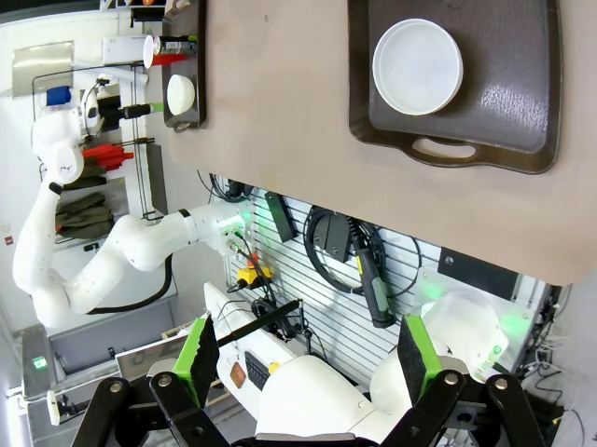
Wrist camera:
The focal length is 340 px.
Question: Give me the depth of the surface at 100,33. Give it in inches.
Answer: around 123.2in

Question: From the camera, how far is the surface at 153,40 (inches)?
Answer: around 29.2in

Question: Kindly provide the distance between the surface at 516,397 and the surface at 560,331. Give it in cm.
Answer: around 136.4cm

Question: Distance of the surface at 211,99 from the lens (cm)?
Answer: around 79.4cm

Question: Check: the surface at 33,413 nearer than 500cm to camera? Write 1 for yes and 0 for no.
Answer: 1

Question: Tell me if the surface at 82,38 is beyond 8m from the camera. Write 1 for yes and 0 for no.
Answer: 0

